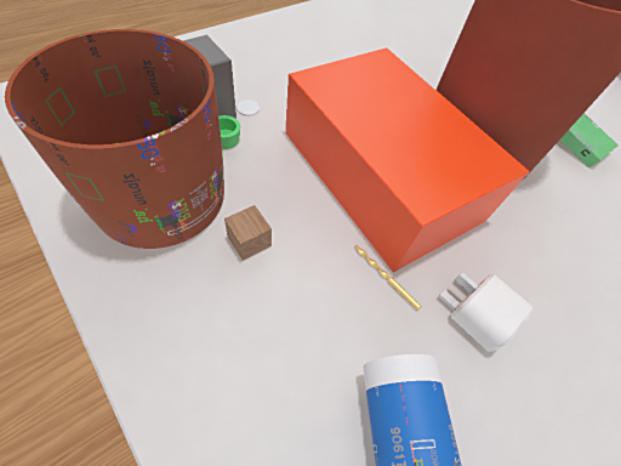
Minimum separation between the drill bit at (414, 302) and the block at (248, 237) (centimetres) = 7.0
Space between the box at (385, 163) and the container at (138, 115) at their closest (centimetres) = 8.0
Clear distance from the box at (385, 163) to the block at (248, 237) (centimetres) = 7.7
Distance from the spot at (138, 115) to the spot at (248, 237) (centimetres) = 15.0
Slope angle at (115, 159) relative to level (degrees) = 90
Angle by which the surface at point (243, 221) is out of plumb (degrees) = 90
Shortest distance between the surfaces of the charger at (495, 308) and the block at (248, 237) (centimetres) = 14.1
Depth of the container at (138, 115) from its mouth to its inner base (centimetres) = 11.1
